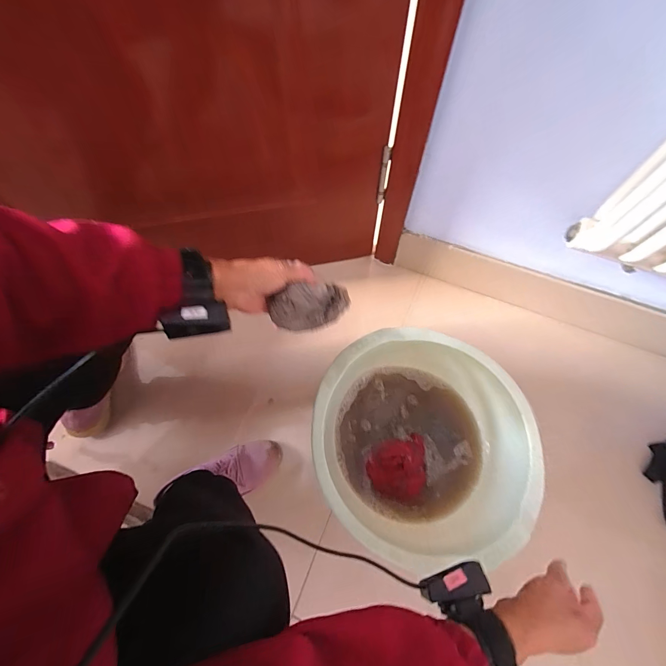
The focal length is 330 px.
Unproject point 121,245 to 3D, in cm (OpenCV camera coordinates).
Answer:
(-20.5, -8.5, 31.9)

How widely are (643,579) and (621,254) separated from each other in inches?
29.32

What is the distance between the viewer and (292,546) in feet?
1.73

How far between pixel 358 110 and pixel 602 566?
4.094 feet

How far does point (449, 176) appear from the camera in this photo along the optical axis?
0.62m

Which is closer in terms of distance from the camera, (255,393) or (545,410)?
(255,393)

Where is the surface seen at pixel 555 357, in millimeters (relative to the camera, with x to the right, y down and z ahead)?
(573, 62, 845)

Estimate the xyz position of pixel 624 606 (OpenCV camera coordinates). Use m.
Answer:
(0.635, 0.594, 0.715)

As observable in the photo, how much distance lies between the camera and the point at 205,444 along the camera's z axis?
71.9cm

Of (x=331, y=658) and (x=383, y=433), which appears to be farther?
(x=383, y=433)

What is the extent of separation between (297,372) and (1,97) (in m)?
0.68

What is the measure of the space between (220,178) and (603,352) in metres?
1.18

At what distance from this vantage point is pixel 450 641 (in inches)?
11.38

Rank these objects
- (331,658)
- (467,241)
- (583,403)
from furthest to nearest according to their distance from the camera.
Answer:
(583,403), (467,241), (331,658)

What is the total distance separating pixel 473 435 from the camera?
0.67m

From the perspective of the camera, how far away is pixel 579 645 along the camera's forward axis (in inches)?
12.81

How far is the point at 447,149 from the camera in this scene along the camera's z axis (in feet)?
1.88

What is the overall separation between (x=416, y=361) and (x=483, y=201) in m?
0.34

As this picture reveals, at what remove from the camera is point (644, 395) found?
2.600 feet

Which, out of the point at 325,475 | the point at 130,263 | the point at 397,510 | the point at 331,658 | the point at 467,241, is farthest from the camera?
the point at 467,241

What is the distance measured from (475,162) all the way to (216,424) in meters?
0.74

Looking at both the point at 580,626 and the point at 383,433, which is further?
the point at 383,433

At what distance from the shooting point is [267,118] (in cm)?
87.8
